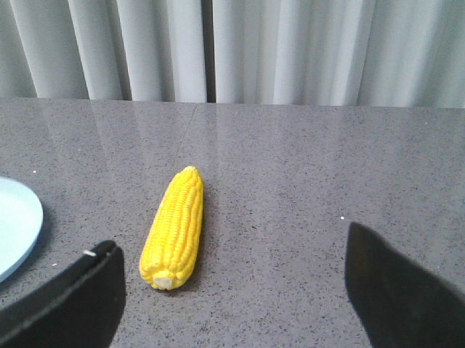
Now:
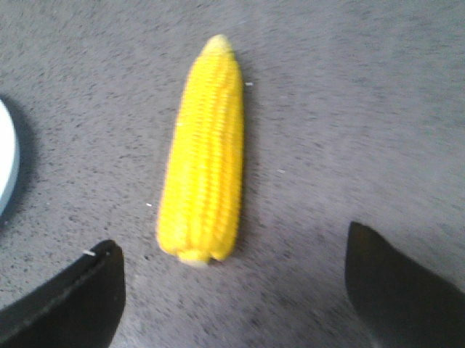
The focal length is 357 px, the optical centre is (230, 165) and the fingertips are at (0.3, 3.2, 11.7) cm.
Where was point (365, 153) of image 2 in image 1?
[284, 230]
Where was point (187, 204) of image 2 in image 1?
[162, 240]
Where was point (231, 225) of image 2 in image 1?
[191, 255]
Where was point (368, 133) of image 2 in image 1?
[285, 220]
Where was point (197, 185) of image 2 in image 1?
[170, 231]
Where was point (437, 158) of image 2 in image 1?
[330, 233]
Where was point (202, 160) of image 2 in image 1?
[175, 218]
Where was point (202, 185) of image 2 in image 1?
[173, 230]
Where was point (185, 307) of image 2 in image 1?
[152, 323]
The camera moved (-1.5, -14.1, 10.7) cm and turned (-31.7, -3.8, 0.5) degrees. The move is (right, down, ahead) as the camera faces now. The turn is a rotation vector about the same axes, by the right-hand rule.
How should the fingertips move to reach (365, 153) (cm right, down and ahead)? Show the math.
In image 1: (284, 230)
Lens distortion: small
Corrected for the turn = (284, 230) rotated by (31.7, 3.8, -0.5) degrees = (313, 24)
Shift in y = 24 - 153 = -129 px
Pixels from centre = 24 - 165 = -141 px
Depth = (focal length * move down - pixels from centre * move ahead) / shift = (357 * (-14.1) - (-141) * 10.7) / (-129) = (-5033.7 - (-1508.7)) / (-129) = -3525 / (-129) = 27.3 cm
Right of the camera = (x - centre x) * depth / focal length = (365 - 230) * 27.3 / 357 = 10.3 cm
Down from the camera = (y - centre y) * depth / focal length = (153 - 165) * 27.3 / 357 = -0.9 cm
From the fingertips = (right, down, depth) - fingertips = (10.3, -0.9, 27.3) - (0.3, 3.2, 11.7) = (10.0, -4.1, 15.6) cm
Would closing now pinch that exact spot? no
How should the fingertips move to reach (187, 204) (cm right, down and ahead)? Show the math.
In image 1: (162, 240)
Lens distortion: small
Corrected for the turn = (162, 240) rotated by (31.7, 3.8, -0.5) degrees = (184, 37)
Shift in y = 37 - 204 = -167 px
Pixels from centre = 37 - 165 = -128 px
Depth = (focal length * move down - pixels from centre * move ahead) / shift = (357 * (-14.1) - (-128) * 10.7) / (-167) = (-5033.7 - (-1369.6)) / (-167) = -3664.1 / (-167) = 21.9 cm
Right of the camera = (x - centre x) * depth / focal length = (187 - 230) * 21.9 / 357 = -2.6 cm
Down from the camera = (y - centre y) * depth / focal length = (204 - 165) * 21.9 / 357 = 2.4 cm
From the fingertips = (right, down, depth) - fingertips = (-2.6, 2.4, 21.9) - (0.3, 3.2, 11.7) = (-2.9, -0.8, 10.2) cm
Would closing now pinch that exact spot? no
